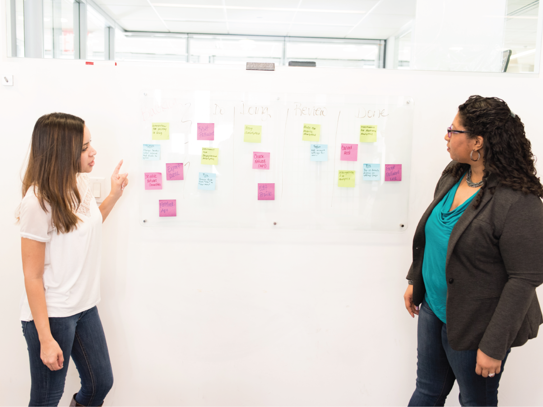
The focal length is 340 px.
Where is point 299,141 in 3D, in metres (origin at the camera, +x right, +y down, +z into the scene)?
(0.13, -0.29, 1.61)

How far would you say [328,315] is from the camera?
1677mm

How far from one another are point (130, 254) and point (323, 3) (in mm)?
2449

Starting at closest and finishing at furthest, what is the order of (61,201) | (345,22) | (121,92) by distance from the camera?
(61,201), (121,92), (345,22)

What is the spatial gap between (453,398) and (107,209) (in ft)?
6.32

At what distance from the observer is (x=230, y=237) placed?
1637mm

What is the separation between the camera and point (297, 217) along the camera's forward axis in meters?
1.64

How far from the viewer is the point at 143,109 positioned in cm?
155

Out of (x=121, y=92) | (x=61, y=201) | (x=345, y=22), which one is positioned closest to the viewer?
(x=61, y=201)

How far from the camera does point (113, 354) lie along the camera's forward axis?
1637 millimetres

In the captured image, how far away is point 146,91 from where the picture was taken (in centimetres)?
154

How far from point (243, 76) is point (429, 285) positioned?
46.7 inches

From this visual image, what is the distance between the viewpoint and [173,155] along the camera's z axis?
158cm

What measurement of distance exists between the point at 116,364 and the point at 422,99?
1.96 m

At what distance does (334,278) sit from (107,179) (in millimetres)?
1190

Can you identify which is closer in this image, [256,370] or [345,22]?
[256,370]

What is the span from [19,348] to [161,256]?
0.82m

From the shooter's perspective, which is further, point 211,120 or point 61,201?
point 211,120

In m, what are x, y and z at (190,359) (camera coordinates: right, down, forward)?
(-0.40, 0.77, 1.67)

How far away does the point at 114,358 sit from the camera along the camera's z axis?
64.6 inches

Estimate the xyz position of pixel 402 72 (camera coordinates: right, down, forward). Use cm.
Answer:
(61, -61, 159)

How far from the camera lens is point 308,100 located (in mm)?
1588

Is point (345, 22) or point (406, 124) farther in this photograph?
point (345, 22)
